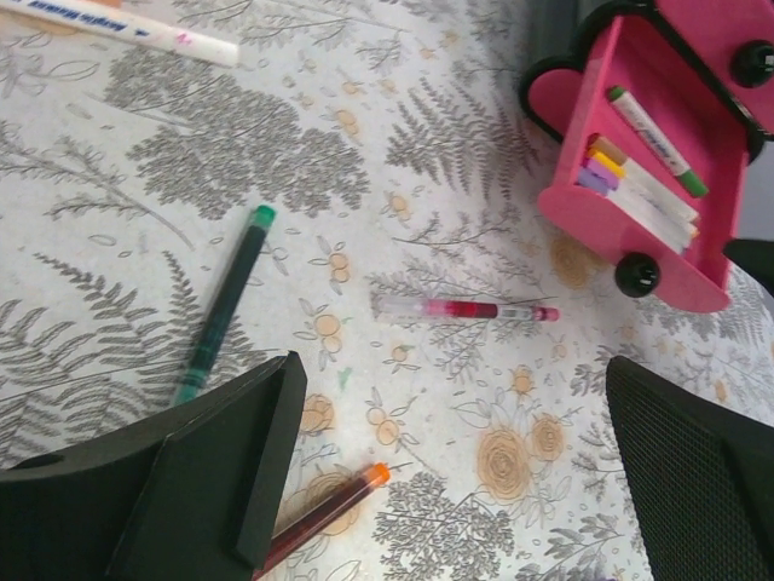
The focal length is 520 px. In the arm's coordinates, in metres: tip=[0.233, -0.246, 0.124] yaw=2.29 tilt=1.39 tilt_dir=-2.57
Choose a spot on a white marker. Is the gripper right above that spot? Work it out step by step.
White marker: pixel (618, 97)
Going straight down, the gripper lands at: (293, 428)
Error right in the picture ≈ 0.176 m
Error up in the picture ≈ 0.250 m
Picture right, in the arm's axes = (cos(yaw), sin(yaw)) = (cos(2.29), sin(2.29)) = (-0.659, 0.752)
Picture up, in the arm's axes = (-sin(yaw), cos(yaw)) = (-0.752, -0.659)
Move = error right × picture right + error up × picture up = 0.176 × (-0.659, 0.752) + 0.250 × (-0.752, -0.659) = (-0.304, -0.032) m
Target = tip + move = (0.233, -0.246) + (-0.304, -0.032) = (-0.071, -0.278) m
Distance to move = √((-0.304)² + (-0.032)²) = 0.306 m
Lined up (within 0.02 m)? 0.306 ≥ 0.02, so no
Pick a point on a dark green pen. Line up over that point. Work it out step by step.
Dark green pen: pixel (209, 344)
Going straight down, the gripper lands at: (293, 428)
Error right in the picture ≈ -0.043 m
Error up in the picture ≈ 0.027 m
Picture right, in the arm's axes = (cos(yaw), sin(yaw)) = (cos(2.29), sin(2.29)) = (-0.659, 0.752)
Picture up, in the arm's axes = (-sin(yaw), cos(yaw)) = (-0.752, -0.659)
Move = error right × picture right + error up × picture up = -0.043 × (-0.659, 0.752) + 0.027 × (-0.752, -0.659) = (0.008, -0.050) m
Target = tip + move = (0.233, -0.246) + (0.008, -0.050) = (0.241, -0.296) m
Distance to move = √(0.008² + (-0.050)²) = 0.051 m
Lined up to begin with (within 0.02 m)? 0.051 ≥ 0.02, so no
